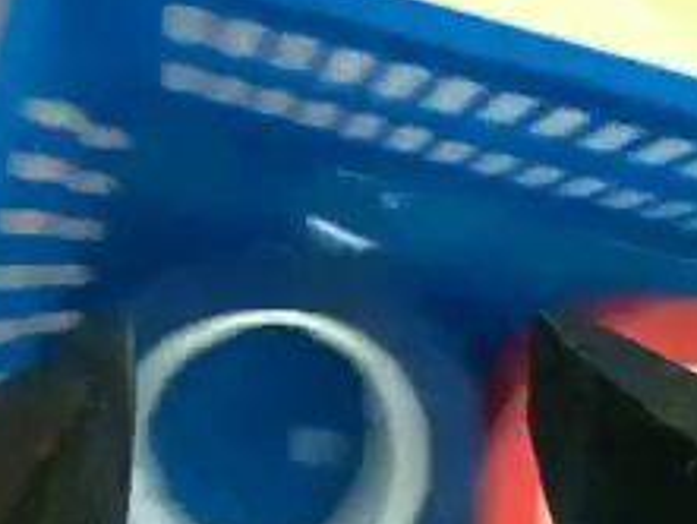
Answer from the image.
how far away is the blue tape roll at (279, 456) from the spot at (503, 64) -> Close to 8.1 cm.
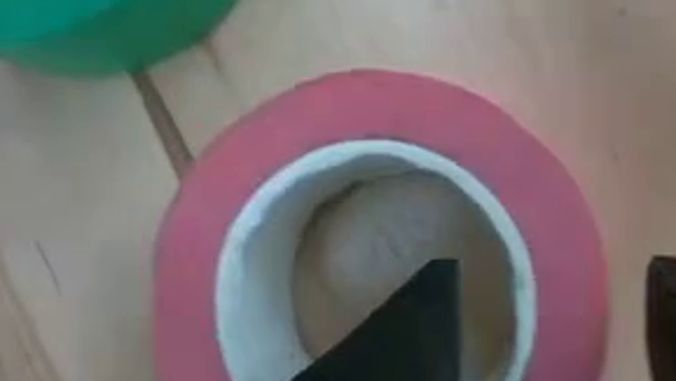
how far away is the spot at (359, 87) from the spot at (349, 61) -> Close to 2.7 cm.
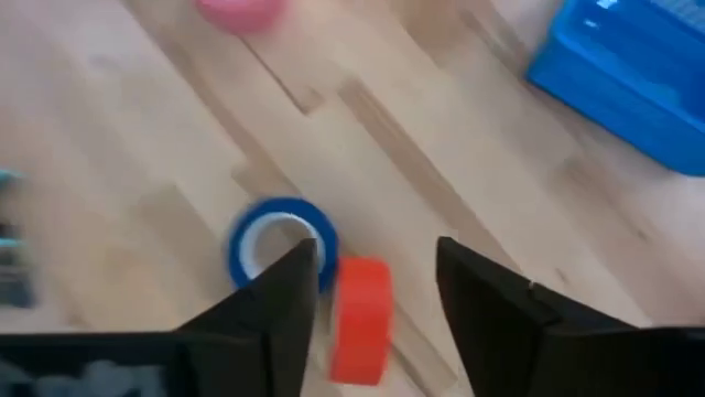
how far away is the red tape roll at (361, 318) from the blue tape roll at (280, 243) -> Close to 7.8 cm.
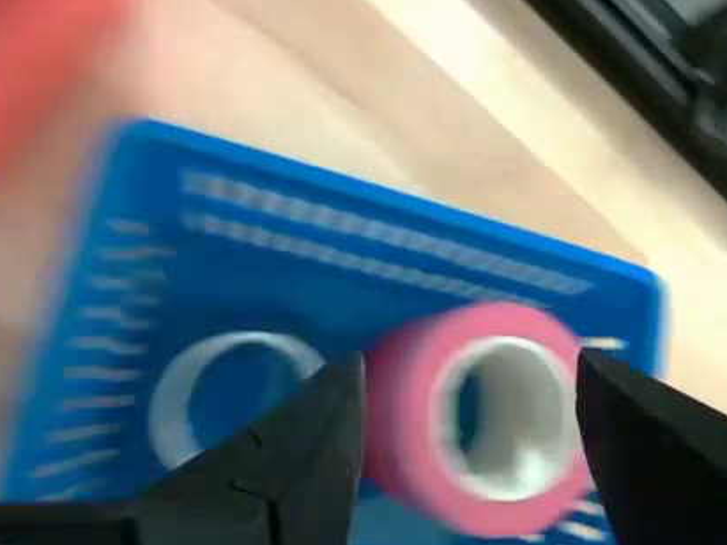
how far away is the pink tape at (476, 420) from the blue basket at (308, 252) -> Close to 8.2 cm.
